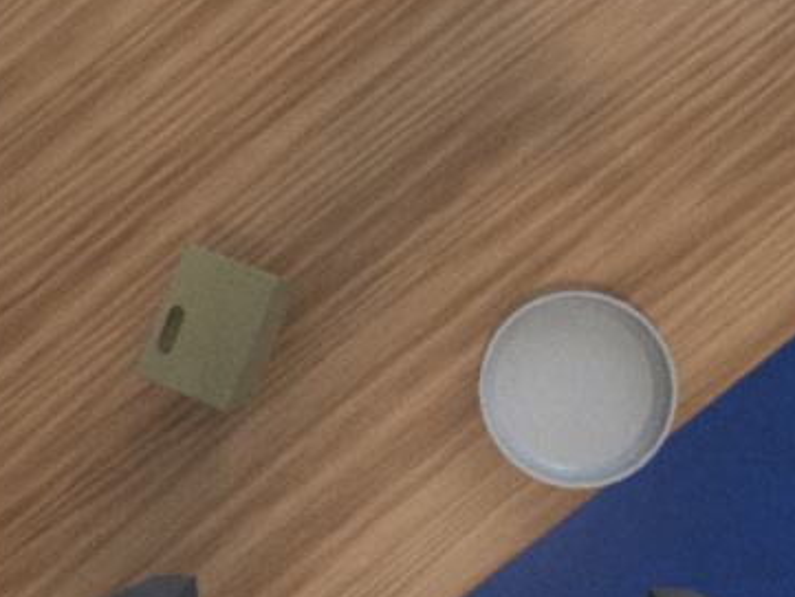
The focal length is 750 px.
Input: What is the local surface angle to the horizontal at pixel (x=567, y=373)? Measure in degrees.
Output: About 0°
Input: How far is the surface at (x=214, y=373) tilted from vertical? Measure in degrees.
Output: About 90°
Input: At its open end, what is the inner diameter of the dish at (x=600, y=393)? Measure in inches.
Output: About 4 inches
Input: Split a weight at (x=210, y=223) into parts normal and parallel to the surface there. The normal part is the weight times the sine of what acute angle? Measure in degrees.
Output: About 90°
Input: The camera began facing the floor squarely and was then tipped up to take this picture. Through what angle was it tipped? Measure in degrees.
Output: About 6°
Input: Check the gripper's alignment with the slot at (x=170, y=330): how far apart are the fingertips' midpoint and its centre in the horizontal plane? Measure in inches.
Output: About 6 inches
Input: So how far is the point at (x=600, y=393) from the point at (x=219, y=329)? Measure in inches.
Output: About 8 inches
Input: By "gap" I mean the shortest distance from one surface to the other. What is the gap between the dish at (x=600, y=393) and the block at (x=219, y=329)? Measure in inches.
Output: About 4 inches
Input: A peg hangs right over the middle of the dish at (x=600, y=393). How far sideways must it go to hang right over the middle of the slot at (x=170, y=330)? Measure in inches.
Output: About 8 inches
